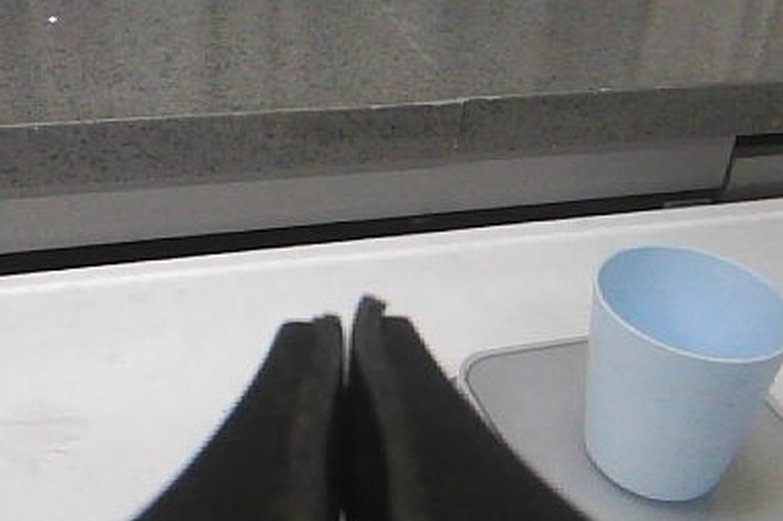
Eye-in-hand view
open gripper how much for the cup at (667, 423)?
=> Approximately 6.6 centimeters
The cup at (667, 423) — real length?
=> Approximately 9.7 centimeters
